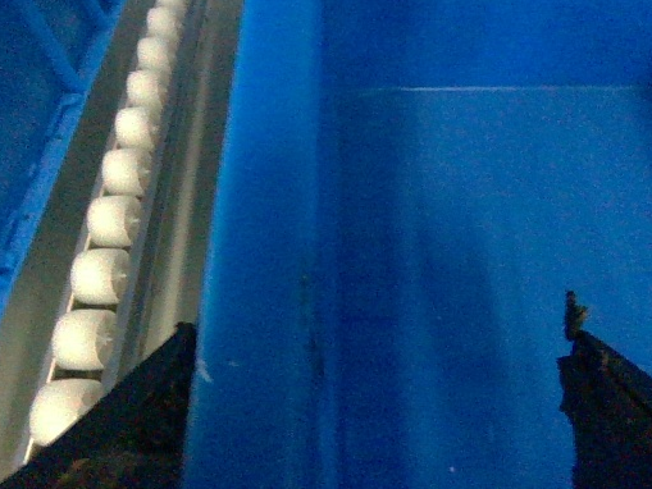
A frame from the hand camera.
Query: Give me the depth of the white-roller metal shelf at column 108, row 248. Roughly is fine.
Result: 29 cm
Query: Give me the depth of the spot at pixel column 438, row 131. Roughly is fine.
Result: 28 cm
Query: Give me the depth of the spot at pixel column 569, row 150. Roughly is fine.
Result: 27 cm
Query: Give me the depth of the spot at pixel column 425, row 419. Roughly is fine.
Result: 22 cm
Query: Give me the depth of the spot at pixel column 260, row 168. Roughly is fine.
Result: 8 cm
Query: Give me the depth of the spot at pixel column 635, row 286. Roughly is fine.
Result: 24 cm
